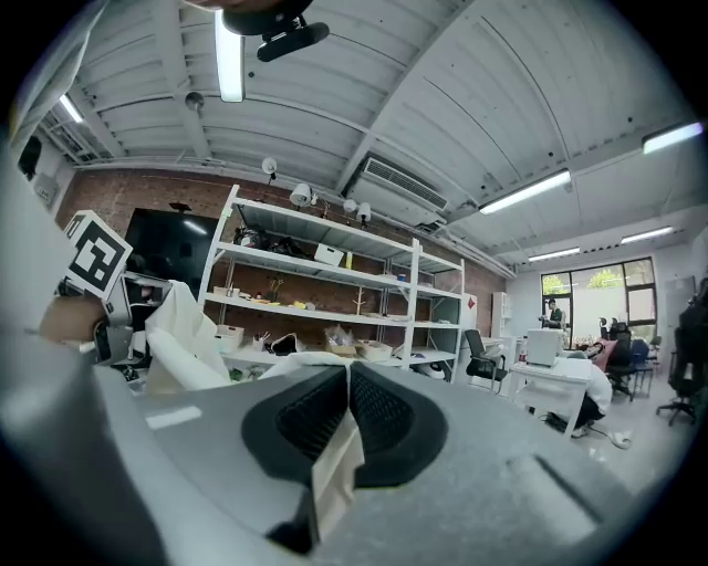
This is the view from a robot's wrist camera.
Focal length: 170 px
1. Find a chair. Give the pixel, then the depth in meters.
<482, 359>, 1.66 metres
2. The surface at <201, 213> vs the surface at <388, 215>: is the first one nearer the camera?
Yes
